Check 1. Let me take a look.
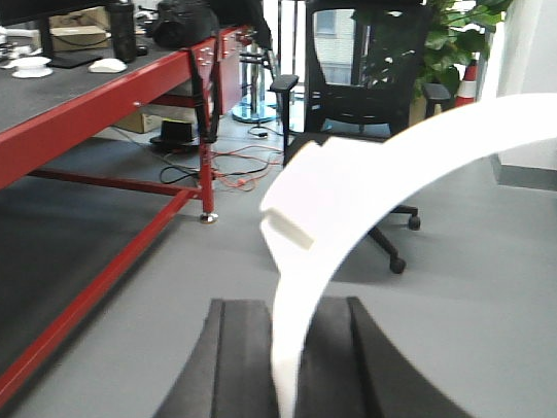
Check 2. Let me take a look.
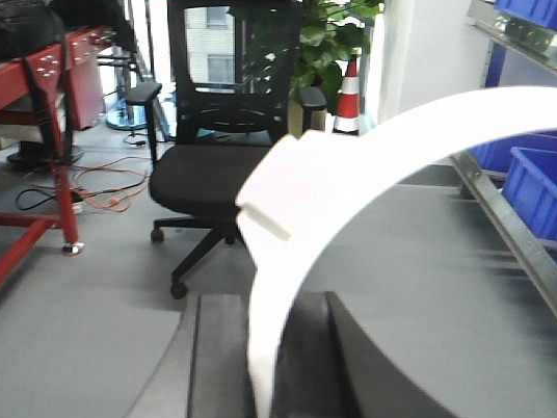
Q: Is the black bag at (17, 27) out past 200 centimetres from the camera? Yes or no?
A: No.
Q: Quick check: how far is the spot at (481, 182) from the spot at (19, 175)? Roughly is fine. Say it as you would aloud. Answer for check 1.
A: Two hundred eight centimetres.
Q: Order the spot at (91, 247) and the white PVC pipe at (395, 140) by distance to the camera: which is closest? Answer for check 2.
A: The white PVC pipe at (395, 140).
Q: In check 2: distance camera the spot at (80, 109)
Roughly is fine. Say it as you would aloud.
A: One hundred eighty-seven centimetres.
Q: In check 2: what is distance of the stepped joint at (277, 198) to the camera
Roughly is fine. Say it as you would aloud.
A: Ten centimetres.
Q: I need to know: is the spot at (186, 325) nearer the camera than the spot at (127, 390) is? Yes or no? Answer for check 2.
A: Yes.
